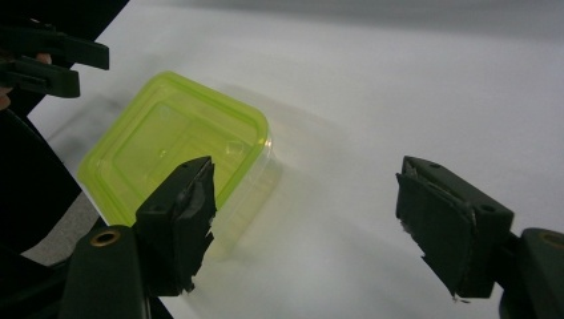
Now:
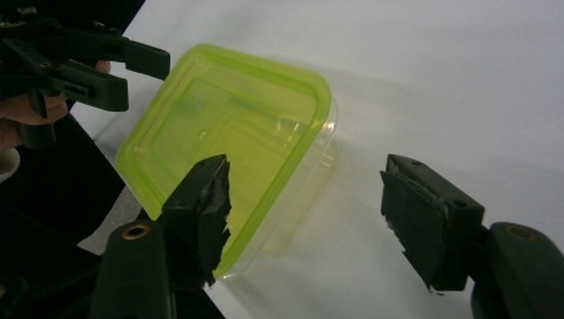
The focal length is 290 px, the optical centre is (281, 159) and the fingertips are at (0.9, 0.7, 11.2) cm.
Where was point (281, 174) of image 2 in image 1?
[225, 189]
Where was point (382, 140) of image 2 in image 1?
[309, 163]
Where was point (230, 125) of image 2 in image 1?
[189, 145]
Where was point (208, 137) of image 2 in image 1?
[168, 155]
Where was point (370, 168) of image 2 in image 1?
[303, 188]
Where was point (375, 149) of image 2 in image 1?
[305, 171]
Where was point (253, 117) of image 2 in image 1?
[208, 139]
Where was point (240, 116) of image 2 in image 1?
[196, 137]
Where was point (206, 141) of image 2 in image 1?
[167, 158]
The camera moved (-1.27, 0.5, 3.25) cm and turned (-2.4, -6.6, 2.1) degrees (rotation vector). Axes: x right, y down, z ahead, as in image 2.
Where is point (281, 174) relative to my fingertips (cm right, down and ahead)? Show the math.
Match in image 1: (225, 189)
Lens distortion: small
With the camera's turn undone = (225, 189) rotated by (2.4, 6.6, -2.1) degrees = (260, 178)
Parallax in x = 260 − 281 = -21 px
Pixels from centre = 260 − 281 = -21 px
Depth = (focal length × move right − pixels from centre × move ahead) ÷ parallax = (290 × (-1.27) − (-21) × 3.25) ÷ (-21) = (-368.3 − (-68.25)) ÷ (-21) = -300.05 ÷ (-21) = 14.3 cm
Right of the camera = (x − centre x) × depth ÷ focal length = (281 − 281) × 14.3 ÷ 290 = 0.0 cm
Down from the camera = (y − centre y) × depth ÷ focal length = (174 − 159) × 14.3 ÷ 290 = 0.7 cm
Offset = (right, down, depth) − fingertips = (0.0, 0.7, 14.3) − (0.9, 0.7, 11.2) = (-0.9, 0.0, 3.1) cm
Between the fingers? no
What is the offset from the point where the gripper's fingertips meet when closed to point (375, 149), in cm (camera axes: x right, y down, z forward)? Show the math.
Match in image 1: (305, 171)
Lens distortion: small
With the camera's turn undone = (305, 171) rotated by (2.4, 6.6, -2.1) degrees = (339, 157)
Parallax in x = 339 − 375 = -36 px
Pixels from centre = 339 − 281 = 58 px
Depth = (focal length × move right − pixels from centre × move ahead) ÷ parallax = (290 × (-1.27) − 58 × 3.25) ÷ (-36) = (-368.3 − 188.5) ÷ (-36) = -556.8 ÷ (-36) = 15.5 cm
Right of the camera = (x − centre x) × depth ÷ focal length = (375 − 281) × 15.5 ÷ 290 = 5.0 cm
Down from the camera = (y − centre y) × depth ÷ focal length = (149 − 159) × 15.5 ÷ 290 = -0.5 cm
Offset = (right, down, depth) − fingertips = (5.0, -0.5, 15.5) − (0.9, 0.7, 11.2) = (4.1, -1.2, 4.3) cm
Between the fingers? no
